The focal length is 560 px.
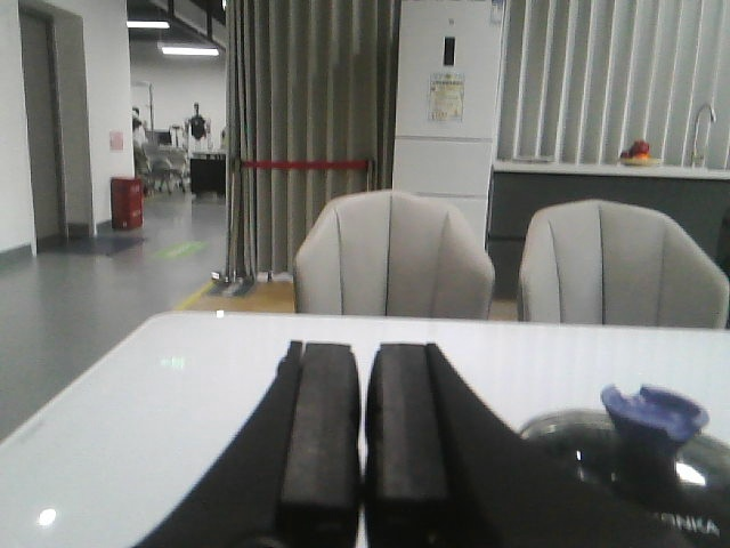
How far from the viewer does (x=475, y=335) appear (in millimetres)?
874

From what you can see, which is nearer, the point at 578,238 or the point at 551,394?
the point at 551,394

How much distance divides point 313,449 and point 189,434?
1.692 ft

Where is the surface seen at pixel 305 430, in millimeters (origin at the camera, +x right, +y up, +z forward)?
(-9, -28, 87)

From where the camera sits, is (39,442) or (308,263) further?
(308,263)

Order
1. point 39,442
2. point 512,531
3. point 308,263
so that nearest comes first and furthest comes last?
point 512,531 → point 39,442 → point 308,263

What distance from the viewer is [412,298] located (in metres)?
1.399

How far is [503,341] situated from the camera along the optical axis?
851 millimetres

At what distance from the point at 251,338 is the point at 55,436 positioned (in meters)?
0.312

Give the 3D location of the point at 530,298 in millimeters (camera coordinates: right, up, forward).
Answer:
(376, -114, 1279)

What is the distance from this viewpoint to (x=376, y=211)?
56.13 inches

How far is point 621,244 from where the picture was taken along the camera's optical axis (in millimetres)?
1385

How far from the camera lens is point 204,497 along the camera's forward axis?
0.236 ft

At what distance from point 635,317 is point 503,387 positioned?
82.3 centimetres

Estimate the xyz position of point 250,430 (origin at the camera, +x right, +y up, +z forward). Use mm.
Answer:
(-18, -28, 86)

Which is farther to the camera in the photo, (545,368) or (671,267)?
(671,267)

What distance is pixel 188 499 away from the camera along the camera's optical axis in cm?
7.2

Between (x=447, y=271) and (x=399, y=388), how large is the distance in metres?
1.274

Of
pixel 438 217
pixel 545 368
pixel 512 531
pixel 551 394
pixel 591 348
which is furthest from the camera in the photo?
pixel 438 217

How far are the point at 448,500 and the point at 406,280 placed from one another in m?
1.331

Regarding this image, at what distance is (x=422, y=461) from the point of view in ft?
0.274

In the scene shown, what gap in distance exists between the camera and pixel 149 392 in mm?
609

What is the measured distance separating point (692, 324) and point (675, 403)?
43.31 inches
